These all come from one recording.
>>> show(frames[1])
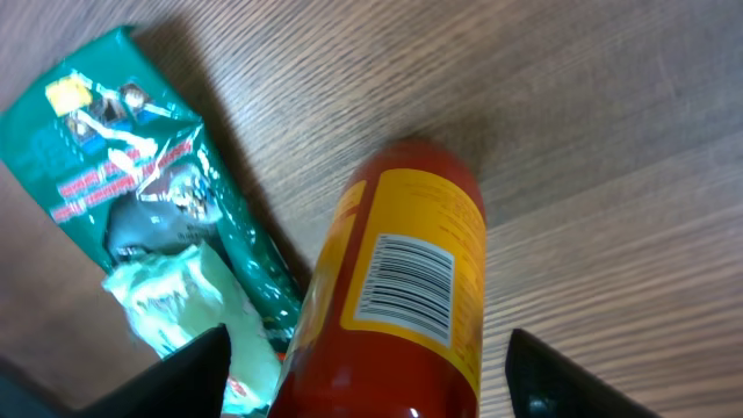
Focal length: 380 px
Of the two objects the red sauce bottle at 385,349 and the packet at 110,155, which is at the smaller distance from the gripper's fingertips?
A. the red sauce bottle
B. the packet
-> A
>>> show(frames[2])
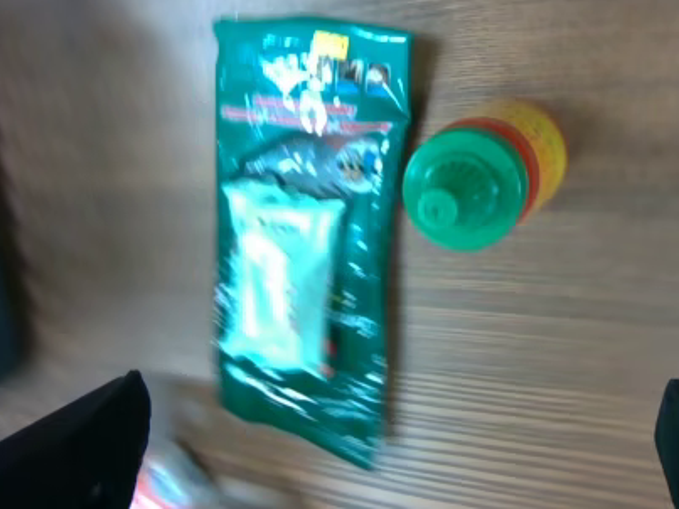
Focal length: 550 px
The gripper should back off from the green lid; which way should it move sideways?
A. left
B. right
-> A
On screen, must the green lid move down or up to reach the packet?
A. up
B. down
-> A
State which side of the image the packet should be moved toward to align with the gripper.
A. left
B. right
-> B
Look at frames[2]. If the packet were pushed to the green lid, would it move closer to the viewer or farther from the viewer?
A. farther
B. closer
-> B
